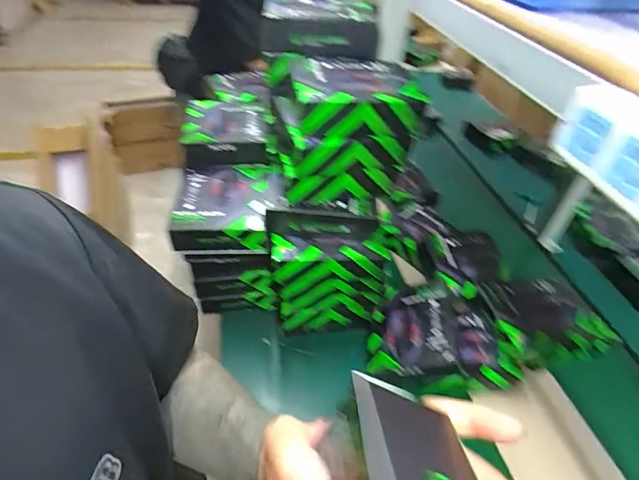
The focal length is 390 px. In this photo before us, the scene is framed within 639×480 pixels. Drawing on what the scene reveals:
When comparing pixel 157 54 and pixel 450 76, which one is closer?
pixel 157 54

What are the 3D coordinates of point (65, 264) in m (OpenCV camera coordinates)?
(-0.136, 0.013, 0.208)

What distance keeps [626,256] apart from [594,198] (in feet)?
0.591

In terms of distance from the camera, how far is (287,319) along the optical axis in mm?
728

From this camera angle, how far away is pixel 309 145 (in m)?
0.539

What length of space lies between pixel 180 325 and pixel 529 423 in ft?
2.091

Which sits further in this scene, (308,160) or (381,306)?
(381,306)

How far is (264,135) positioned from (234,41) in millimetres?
561

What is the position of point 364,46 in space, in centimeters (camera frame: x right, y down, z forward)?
(7.3, -31.6, 63.4)

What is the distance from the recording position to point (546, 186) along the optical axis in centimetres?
119.9

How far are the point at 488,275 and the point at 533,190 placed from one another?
0.488 metres

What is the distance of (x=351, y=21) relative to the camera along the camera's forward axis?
0.614m

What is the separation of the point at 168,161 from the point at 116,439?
206.4 cm

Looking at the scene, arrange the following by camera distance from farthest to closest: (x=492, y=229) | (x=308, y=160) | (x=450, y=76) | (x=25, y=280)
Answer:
(x=450, y=76) > (x=492, y=229) > (x=308, y=160) > (x=25, y=280)

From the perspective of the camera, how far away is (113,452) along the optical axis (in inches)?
8.65

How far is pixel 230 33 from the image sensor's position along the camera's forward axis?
111.4cm

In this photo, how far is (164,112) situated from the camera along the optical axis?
1.918 meters

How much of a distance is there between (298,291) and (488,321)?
1.234ft

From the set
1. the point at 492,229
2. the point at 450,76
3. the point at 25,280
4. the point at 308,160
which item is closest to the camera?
the point at 25,280

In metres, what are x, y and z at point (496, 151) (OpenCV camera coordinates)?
(0.614, -0.305, 1.343)

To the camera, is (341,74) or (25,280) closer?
(25,280)

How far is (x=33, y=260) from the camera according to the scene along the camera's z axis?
196mm

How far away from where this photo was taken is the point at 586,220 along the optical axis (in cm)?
103.7
